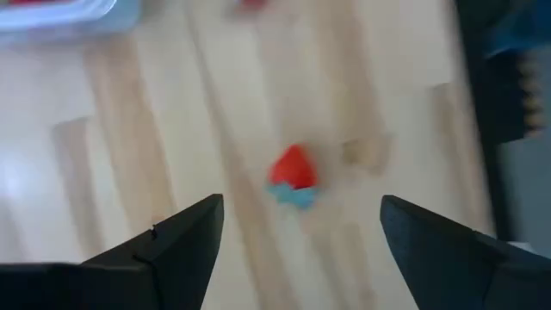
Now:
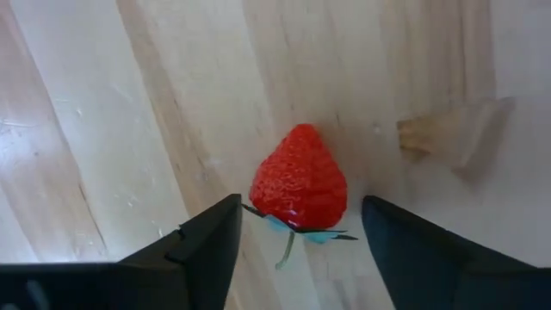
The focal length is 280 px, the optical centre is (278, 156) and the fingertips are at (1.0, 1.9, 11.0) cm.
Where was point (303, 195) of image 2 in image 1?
[293, 175]
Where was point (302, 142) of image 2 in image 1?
[292, 152]
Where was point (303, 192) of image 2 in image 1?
[293, 173]
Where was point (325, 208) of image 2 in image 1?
[306, 180]
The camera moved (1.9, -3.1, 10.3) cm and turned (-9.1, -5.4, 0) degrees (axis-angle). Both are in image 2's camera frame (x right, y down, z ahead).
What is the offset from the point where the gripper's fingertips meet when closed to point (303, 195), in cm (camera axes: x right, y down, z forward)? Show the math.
Same point in image 1: (293, 175)
Lens distortion: small
Corrected for the turn = (293, 175) rotated by (9.1, 5.4, 0) degrees = (320, 130)
Parallax in y = 130 - 195 = -65 px
Pixels from centre = 130 - 156 = -26 px
Depth = (focal length * move down - pixels from centre * move ahead) / parallax = (280 * (-3.1) - (-26) * 10.3) / (-65) = (-868 - (-267.8)) / (-65) = -600.2 / (-65) = 9.2 cm
Right of the camera = (x - centre x) * depth / focal length = (303 - 278) * 9.2 / 280 = 0.8 cm
Down from the camera = (y - centre y) * depth / focal length = (195 - 156) * 9.2 / 280 = 1.3 cm
From the fingertips = (right, down, depth) - fingertips = (0.8, 1.3, 9.2) - (1.0, 1.9, 11.0) = (-0.2, -0.6, -1.8) cm
Between the fingers? maybe
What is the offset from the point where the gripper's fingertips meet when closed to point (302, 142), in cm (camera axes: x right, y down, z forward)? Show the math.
Same point in image 1: (292, 152)
Lens distortion: small
Corrected for the turn = (292, 152) rotated by (9.1, 5.4, 0) degrees = (319, 107)
Parallax in y = 107 - 142 = -35 px
Pixels from centre = 107 - 156 = -49 px
Depth = (focal length * move down - pixels from centre * move ahead) / parallax = (280 * (-3.1) - (-49) * 10.3) / (-35) = (-868 - (-504.7)) / (-35) = -363.3 / (-35) = 10.4 cm
Right of the camera = (x - centre x) * depth / focal length = (302 - 278) * 10.4 / 280 = 0.9 cm
Down from the camera = (y - centre y) * depth / focal length = (142 - 156) * 10.4 / 280 = -0.5 cm
From the fingertips = (right, down, depth) - fingertips = (0.9, -0.5, 10.4) - (1.0, 1.9, 11.0) = (-0.1, -2.4, -0.6) cm
Between the fingers? no
